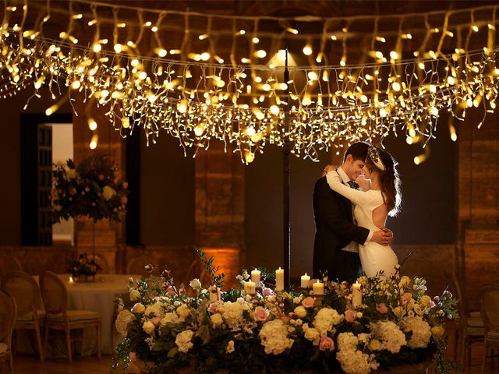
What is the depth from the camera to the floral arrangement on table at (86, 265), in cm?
968.8
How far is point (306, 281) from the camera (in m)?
5.348
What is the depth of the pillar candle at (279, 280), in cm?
536.3
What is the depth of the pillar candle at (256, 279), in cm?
547.7
